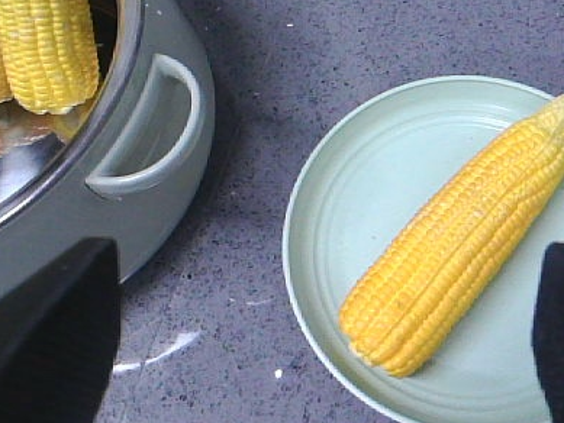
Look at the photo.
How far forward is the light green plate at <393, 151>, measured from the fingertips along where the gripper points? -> Along the tool axis, the light green plate at <393, 151> sits beyond the tool tip by 29 centimetres.
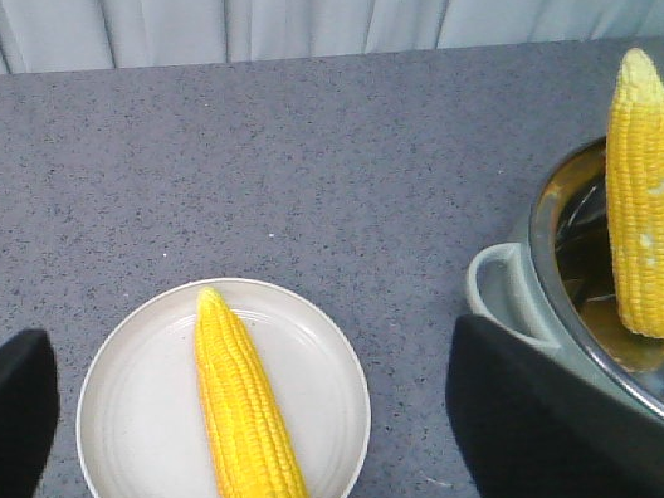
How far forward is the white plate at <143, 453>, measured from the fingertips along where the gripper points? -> Along the tool axis, the white plate at <143, 453> sits beyond the tool tip by 23 centimetres.
